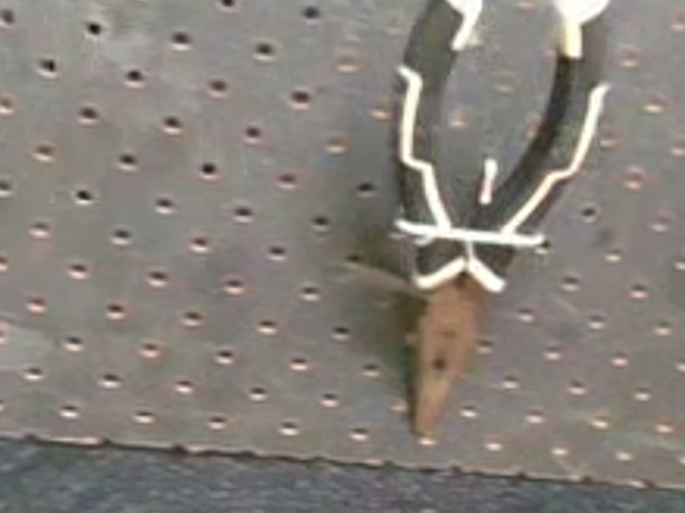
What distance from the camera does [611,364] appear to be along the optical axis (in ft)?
1.247

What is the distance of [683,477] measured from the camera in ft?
1.316

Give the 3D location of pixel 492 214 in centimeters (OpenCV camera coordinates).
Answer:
(4.8, -1.3, 33.6)

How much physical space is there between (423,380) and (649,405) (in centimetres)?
8.9

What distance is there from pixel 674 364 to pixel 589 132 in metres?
0.105

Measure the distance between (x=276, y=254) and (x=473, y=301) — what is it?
71 mm

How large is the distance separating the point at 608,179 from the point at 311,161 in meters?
0.102

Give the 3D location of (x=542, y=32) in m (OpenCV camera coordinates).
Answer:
(0.063, -0.070, 0.334)

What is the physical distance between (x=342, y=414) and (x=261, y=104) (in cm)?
11.9

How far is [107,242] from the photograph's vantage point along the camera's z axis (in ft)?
1.115

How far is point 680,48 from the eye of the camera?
1.119 feet

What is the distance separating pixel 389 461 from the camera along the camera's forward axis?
38.6cm

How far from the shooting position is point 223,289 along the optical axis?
35.2 cm

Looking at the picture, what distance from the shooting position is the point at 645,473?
0.399m

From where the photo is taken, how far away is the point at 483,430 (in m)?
0.385

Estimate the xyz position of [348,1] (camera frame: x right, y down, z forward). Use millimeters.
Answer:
(1, -79, 324)

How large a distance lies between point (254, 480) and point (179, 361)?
0.052 metres

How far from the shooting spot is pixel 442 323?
0.360 m
